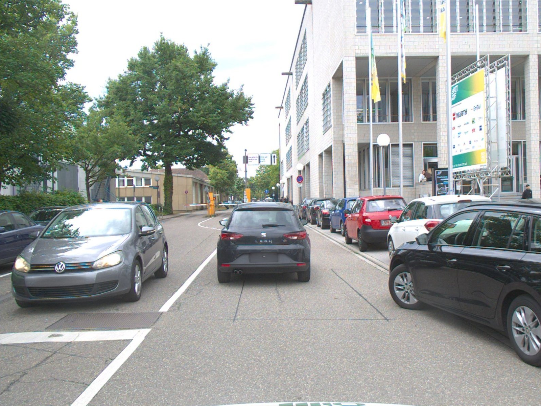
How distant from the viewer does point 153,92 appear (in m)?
59.1

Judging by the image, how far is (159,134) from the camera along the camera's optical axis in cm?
5648

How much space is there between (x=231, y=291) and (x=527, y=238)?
491 centimetres

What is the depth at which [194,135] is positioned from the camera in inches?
2609

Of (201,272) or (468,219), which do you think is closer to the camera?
(468,219)

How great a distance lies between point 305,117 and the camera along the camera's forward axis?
55.9 meters

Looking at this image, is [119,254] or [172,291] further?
[172,291]

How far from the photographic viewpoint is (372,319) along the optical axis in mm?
6806

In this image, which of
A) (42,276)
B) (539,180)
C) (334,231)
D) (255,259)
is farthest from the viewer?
(539,180)

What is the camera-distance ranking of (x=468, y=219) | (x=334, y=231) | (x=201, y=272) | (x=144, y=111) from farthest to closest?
(x=144, y=111)
(x=334, y=231)
(x=201, y=272)
(x=468, y=219)

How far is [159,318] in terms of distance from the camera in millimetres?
6990

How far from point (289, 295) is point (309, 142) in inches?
1855

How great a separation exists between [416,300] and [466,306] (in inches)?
51.1

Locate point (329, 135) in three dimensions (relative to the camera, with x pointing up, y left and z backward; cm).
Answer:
(453, -417, -3826)

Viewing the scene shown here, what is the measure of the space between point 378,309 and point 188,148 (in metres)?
50.7

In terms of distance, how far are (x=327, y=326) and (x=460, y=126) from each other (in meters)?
14.4

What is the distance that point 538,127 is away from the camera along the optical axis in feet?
103

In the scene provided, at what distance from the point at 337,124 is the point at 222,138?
25874 mm

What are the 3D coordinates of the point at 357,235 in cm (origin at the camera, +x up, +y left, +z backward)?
(-93, -259, -1621)

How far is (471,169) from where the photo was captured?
1939cm

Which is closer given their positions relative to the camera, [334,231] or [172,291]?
[172,291]

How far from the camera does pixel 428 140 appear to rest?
36.7 m

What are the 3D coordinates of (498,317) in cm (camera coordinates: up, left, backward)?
(-111, -232, -547)
